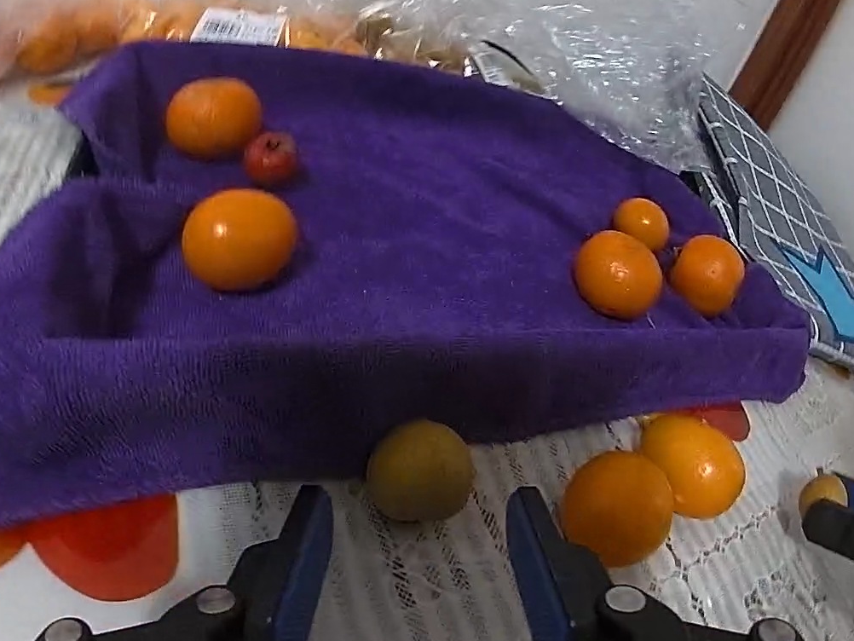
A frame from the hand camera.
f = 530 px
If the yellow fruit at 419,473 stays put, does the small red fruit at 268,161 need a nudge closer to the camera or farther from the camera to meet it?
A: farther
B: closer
B
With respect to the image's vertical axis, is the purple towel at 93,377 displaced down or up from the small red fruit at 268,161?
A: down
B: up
A
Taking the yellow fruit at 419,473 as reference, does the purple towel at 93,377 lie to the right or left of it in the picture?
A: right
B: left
B
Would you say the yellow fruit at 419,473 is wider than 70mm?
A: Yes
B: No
B
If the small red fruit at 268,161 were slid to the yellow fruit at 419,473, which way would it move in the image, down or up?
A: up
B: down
B
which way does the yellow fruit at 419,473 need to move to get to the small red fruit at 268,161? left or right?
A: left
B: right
A
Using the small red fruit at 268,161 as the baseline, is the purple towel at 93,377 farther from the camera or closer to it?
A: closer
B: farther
A
